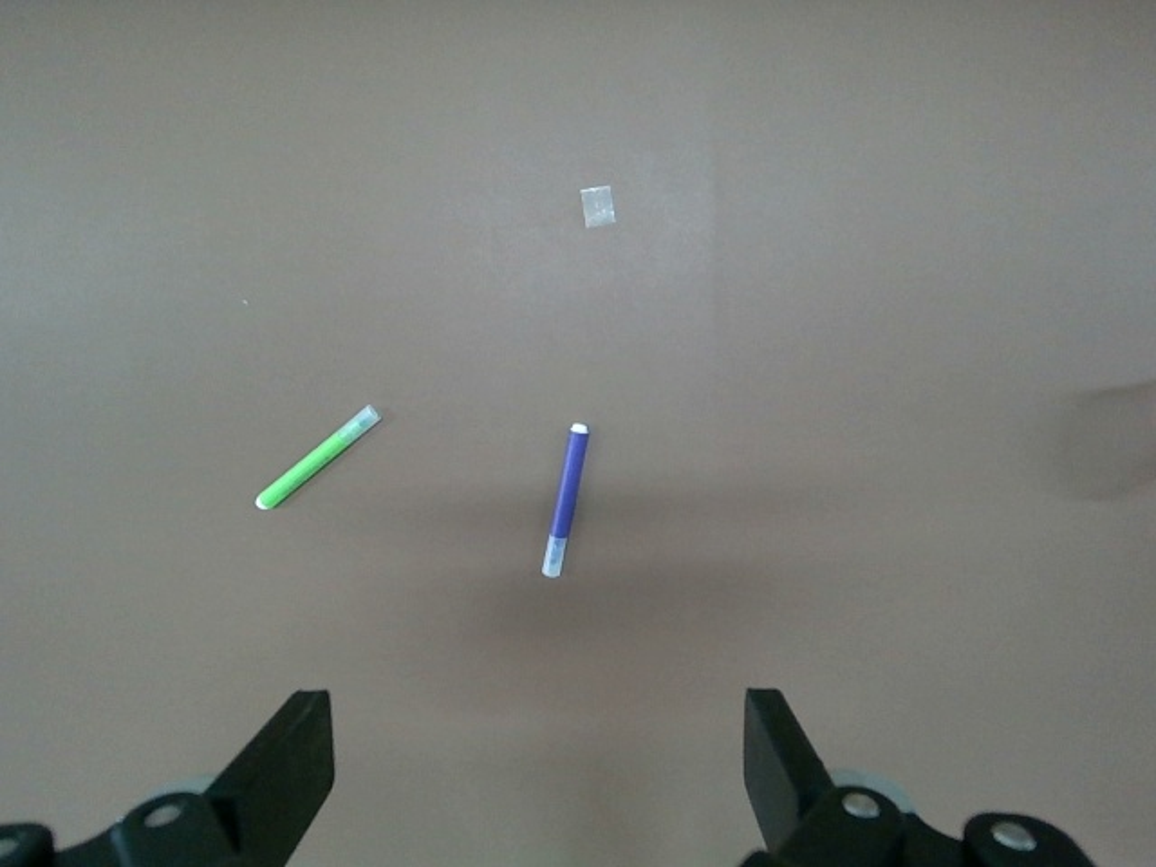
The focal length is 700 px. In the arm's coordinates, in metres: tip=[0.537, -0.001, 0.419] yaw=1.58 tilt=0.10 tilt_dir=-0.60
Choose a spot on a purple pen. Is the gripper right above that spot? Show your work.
Purple pen: at (575, 450)
Spot straight below the gripper: (601, 427)
Error right in the image ≈ -0.021 m
Error up in the image ≈ -0.017 m
Image right, in the arm's axes = (cos(yaw), sin(yaw)) = (cos(1.58), sin(1.58)) = (-0.009, 1.000)
Image up, in the arm's axes = (-sin(yaw), cos(yaw)) = (-1.000, -0.009)
Move = error right × image right + error up × image up = -0.021 × (-0.009, 1.000) + (-0.017) × (-1.000, -0.009) = (0.017, -0.021) m
Target = tip + move = (0.537, -0.001) + (0.017, -0.021) = (0.554, -0.022) m
Distance to move = √(0.017² + (-0.021)²) = 0.027 m
Lined up (within 0.02 m)? 0.027 ≥ 0.02, so no
